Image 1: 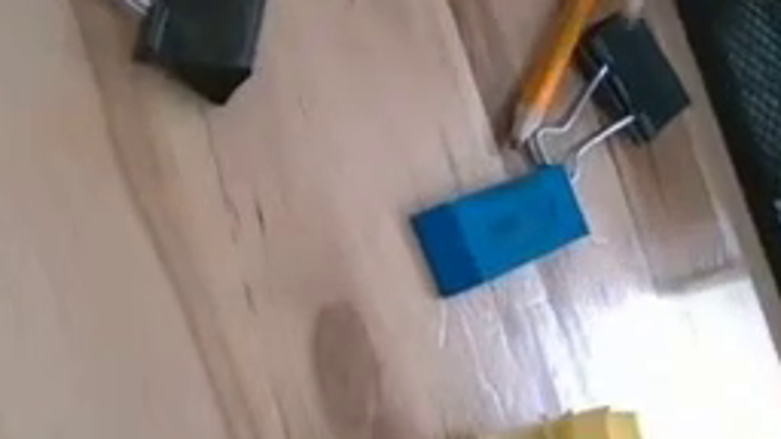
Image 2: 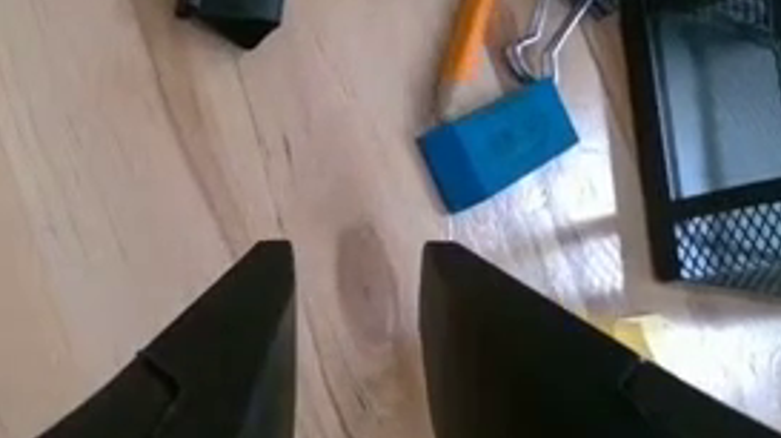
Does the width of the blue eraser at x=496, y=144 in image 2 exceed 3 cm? No
